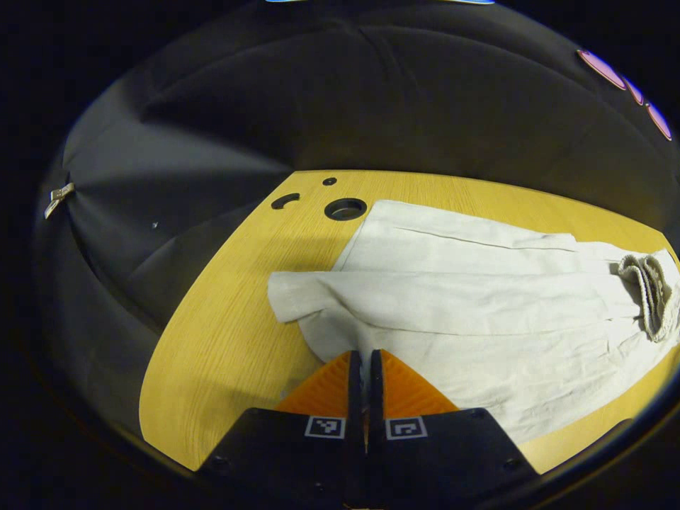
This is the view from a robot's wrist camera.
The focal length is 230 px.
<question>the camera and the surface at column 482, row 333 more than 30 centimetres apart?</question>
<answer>No.</answer>
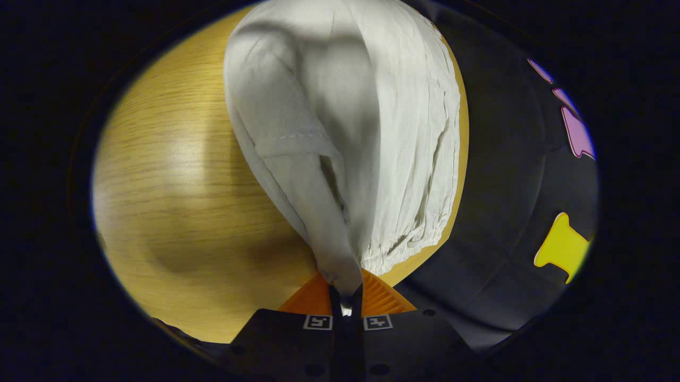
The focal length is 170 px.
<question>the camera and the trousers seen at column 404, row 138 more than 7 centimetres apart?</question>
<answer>Yes.</answer>
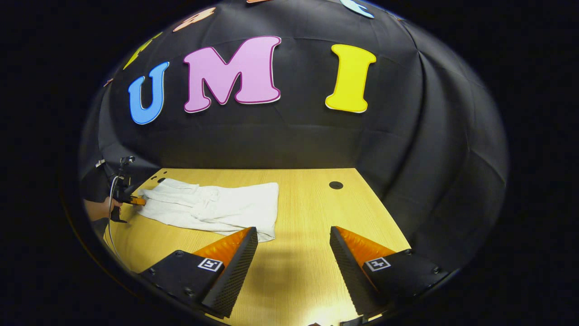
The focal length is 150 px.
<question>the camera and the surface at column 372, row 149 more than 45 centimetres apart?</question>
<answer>Yes.</answer>
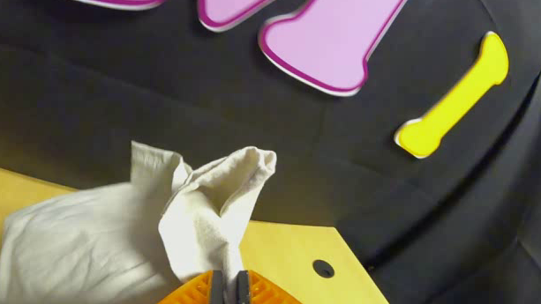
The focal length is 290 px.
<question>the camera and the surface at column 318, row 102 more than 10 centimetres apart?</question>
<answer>Yes.</answer>
